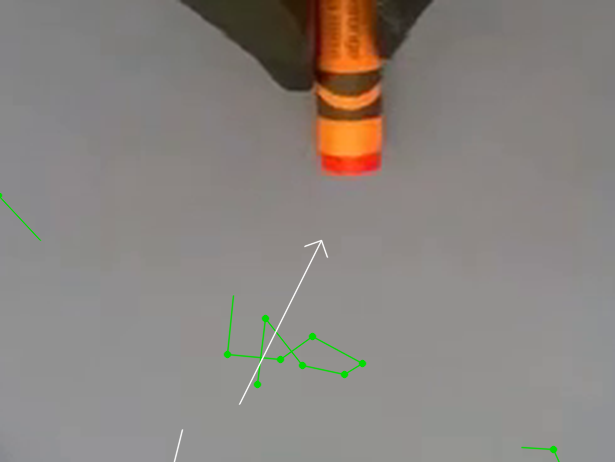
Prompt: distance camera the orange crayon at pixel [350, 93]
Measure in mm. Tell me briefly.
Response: About 101 mm from the camera.

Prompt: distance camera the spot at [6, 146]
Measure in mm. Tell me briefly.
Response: Looks like 117 mm.

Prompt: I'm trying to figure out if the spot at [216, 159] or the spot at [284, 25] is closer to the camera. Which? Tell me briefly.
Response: The spot at [284, 25] is nearer.

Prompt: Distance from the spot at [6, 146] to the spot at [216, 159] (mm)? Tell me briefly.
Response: Straight line: 28 mm.

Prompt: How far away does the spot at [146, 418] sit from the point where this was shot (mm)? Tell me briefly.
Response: 130 mm, roughly.

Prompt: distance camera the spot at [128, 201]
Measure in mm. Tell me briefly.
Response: Maybe 118 mm.

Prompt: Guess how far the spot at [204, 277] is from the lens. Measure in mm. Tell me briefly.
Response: Approximately 121 mm.

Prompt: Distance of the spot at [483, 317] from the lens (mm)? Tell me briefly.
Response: Looks like 118 mm.

